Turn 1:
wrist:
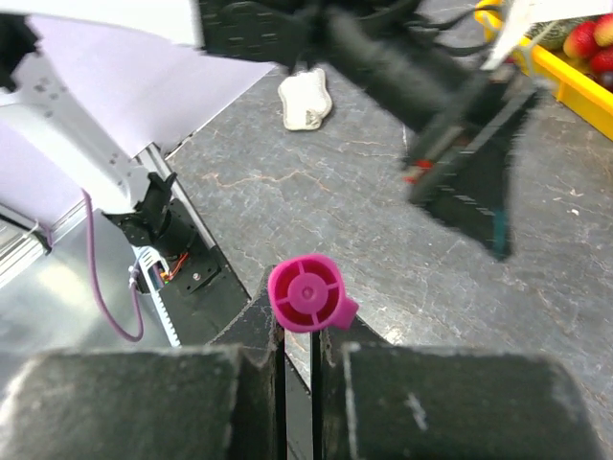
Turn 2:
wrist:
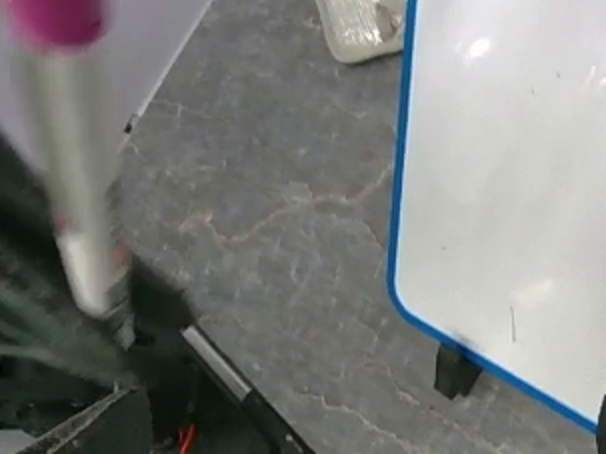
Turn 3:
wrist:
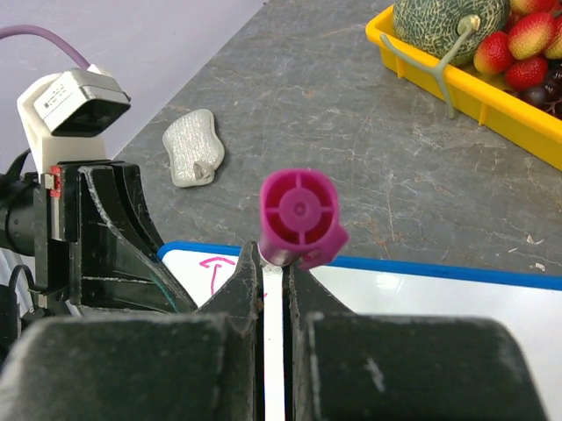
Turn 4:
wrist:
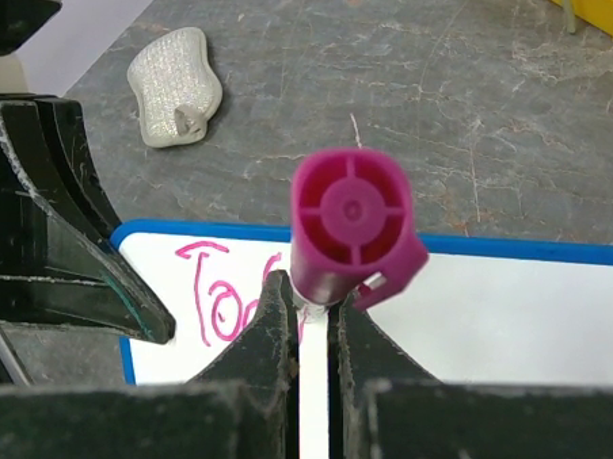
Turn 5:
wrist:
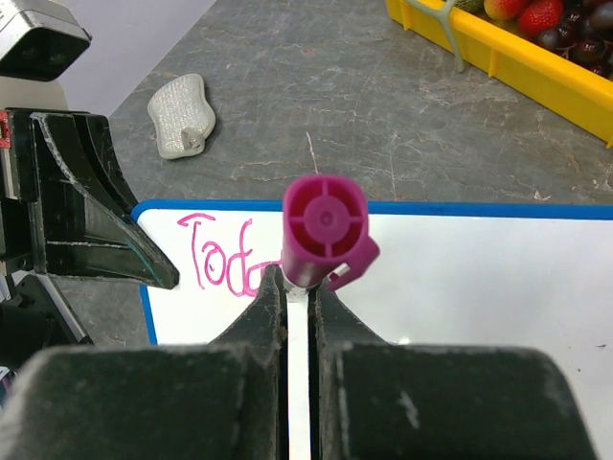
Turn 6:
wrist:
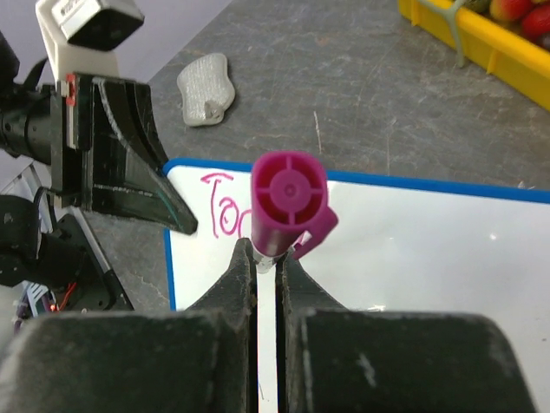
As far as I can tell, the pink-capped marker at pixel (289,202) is 0.060 metres from the camera.
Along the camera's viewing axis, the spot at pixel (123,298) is 0.419 metres out.
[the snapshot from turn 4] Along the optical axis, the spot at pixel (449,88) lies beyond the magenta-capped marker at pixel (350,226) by 0.343 metres.
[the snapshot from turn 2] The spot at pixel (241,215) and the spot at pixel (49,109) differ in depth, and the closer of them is the spot at pixel (49,109).
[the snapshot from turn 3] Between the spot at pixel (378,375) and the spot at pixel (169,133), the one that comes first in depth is the spot at pixel (378,375).
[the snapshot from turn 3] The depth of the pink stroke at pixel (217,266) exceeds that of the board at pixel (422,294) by 0.052 metres.
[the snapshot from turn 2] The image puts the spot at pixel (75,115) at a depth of 0.103 metres.
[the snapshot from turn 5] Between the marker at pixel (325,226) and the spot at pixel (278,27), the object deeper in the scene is the spot at pixel (278,27).
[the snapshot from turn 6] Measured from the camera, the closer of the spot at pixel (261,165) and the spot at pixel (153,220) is the spot at pixel (261,165).
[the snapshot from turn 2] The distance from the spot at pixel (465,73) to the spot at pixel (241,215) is 0.261 metres.
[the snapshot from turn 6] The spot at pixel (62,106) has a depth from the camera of 0.225 metres.
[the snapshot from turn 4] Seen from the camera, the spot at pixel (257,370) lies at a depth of 0.084 metres.
